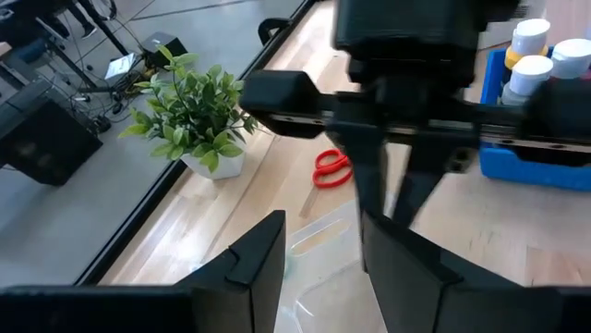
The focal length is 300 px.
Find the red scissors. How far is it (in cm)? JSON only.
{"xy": [330, 170], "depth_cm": 37.7}
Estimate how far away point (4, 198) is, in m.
2.449
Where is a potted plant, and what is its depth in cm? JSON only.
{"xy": [197, 117], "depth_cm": 36.7}
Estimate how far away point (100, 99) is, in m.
3.031
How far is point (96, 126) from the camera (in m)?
2.671
